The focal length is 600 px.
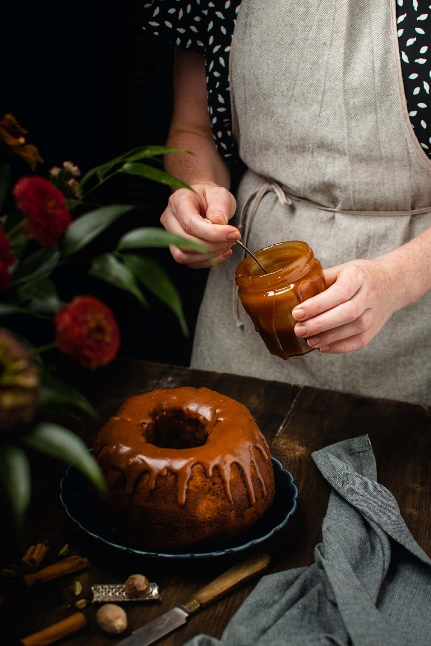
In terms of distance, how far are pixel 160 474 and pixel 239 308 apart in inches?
31.6

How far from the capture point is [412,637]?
28.1 inches

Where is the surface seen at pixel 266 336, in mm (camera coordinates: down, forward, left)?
(23, 1022, -87)

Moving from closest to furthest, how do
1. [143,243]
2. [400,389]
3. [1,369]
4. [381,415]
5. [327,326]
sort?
[1,369]
[143,243]
[327,326]
[381,415]
[400,389]

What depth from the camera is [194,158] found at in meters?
1.45

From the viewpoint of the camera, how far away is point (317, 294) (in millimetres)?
990

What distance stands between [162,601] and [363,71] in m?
1.07

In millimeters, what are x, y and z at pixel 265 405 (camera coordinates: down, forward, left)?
(169, 1225, -103)

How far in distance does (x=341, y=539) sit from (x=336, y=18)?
3.36ft

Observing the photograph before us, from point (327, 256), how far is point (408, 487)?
583 millimetres

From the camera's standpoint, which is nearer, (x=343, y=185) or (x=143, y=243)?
(x=143, y=243)

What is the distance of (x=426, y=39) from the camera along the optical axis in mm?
1181

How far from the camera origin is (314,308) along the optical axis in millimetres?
943

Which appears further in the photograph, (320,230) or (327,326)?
(320,230)

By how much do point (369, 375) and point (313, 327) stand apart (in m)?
0.54

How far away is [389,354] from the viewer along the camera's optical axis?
1.41m

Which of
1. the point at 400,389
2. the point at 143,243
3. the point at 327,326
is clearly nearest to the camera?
the point at 143,243

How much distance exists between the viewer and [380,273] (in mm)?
1091

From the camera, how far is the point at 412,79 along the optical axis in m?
1.20

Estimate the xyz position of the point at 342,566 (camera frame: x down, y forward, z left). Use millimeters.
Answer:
(316, 772, -165)

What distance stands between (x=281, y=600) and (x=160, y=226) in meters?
1.46

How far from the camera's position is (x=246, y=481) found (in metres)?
0.83

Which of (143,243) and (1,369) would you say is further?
(143,243)
